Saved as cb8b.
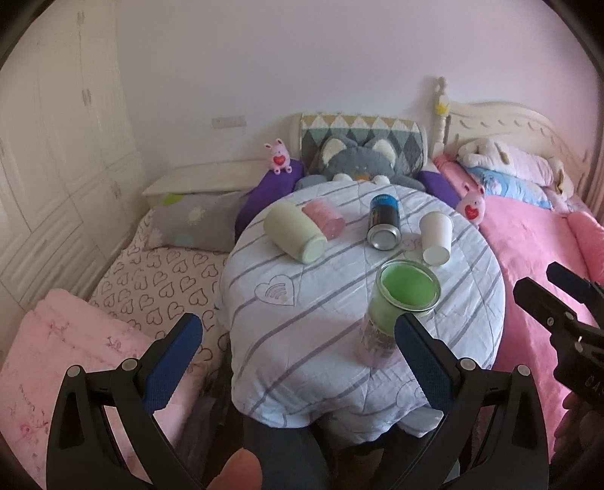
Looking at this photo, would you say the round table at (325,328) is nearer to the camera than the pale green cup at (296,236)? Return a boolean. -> true
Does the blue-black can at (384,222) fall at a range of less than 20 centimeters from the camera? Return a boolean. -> false
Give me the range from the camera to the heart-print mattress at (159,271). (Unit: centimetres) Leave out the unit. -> 102.5
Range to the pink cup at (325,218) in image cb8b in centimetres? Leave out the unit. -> 42.9
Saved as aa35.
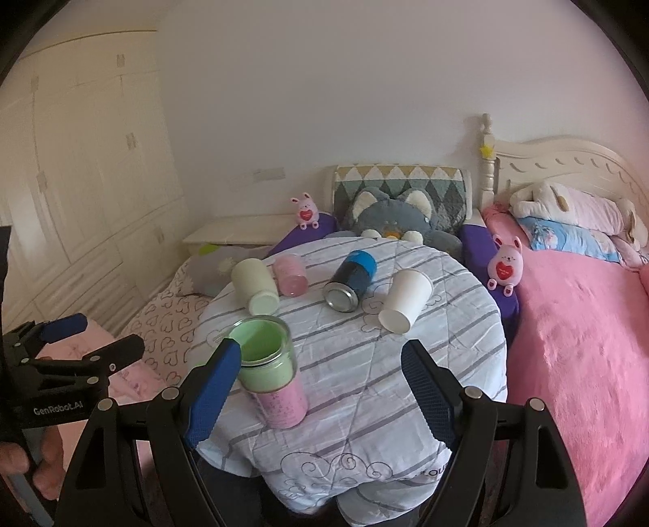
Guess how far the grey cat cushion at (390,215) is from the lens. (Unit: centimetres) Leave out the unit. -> 102.1
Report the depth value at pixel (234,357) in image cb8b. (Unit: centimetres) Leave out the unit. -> 35.1
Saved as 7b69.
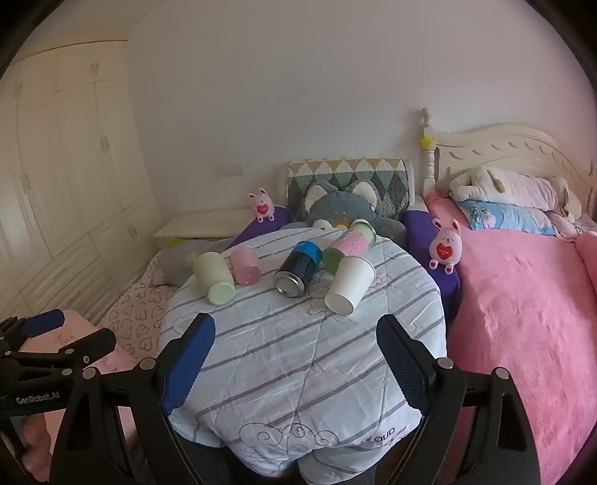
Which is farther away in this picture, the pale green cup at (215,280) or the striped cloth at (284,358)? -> pale green cup
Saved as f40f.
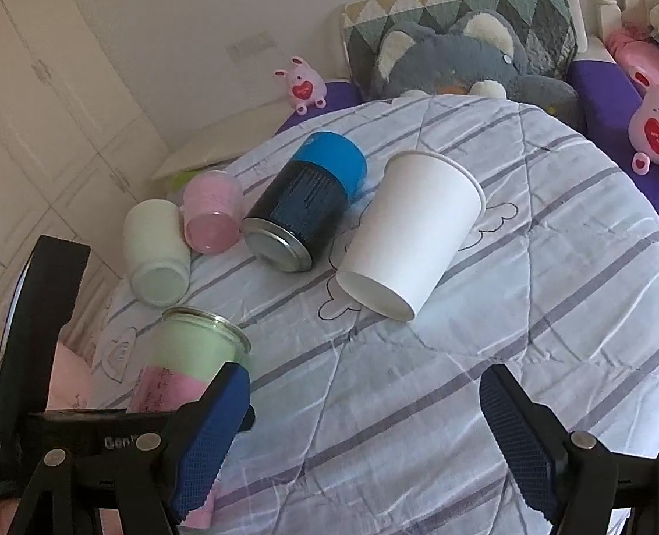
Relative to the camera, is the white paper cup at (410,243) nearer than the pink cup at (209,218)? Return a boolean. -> true
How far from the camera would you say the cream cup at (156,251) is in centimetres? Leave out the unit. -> 31.1
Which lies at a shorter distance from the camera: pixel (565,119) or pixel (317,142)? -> pixel (317,142)
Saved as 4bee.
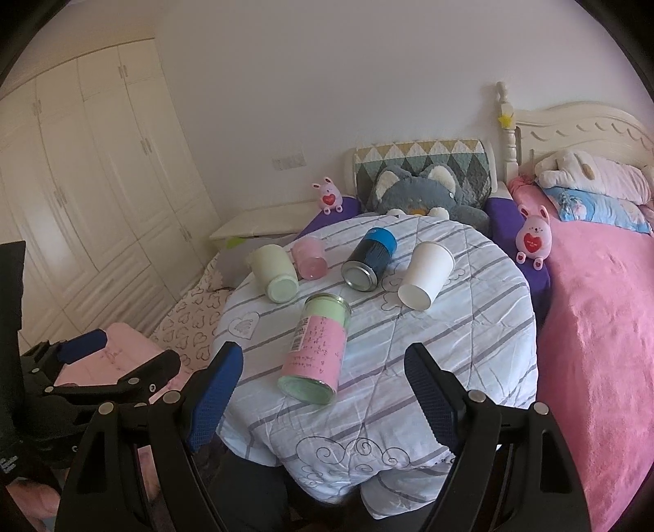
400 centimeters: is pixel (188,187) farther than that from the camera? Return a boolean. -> false
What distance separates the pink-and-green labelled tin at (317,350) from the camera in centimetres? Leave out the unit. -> 26.8
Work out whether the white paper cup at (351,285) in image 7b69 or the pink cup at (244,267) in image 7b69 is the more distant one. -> pink cup
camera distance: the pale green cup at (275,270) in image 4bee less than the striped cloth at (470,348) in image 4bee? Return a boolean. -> false
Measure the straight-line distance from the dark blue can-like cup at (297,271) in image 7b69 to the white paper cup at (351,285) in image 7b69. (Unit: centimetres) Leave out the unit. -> 10.4
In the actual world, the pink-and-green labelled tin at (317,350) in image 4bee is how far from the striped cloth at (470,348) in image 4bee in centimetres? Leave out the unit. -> 18.9
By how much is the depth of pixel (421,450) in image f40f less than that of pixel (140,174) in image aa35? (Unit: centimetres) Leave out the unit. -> 131.0
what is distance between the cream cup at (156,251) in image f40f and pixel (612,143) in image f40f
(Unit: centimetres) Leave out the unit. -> 64.3
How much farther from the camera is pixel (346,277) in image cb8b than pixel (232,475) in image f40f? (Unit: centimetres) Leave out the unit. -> 18.7
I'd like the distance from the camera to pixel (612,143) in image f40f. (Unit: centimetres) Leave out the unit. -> 41.5
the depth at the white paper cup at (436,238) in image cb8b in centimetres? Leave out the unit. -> 35.8
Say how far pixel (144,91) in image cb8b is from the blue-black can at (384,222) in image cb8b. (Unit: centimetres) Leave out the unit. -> 195.1
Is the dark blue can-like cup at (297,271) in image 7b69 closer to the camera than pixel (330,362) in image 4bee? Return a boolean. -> false
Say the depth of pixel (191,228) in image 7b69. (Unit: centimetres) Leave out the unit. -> 156.4
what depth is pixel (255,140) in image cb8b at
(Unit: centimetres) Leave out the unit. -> 140.2
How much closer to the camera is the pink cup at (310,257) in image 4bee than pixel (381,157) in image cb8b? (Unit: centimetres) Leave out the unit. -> 53.5
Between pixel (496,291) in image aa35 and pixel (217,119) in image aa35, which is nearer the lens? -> pixel (496,291) in image aa35
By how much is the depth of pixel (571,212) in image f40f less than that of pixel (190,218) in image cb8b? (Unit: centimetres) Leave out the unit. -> 90.9
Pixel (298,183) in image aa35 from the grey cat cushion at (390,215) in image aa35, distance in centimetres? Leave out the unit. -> 72.5
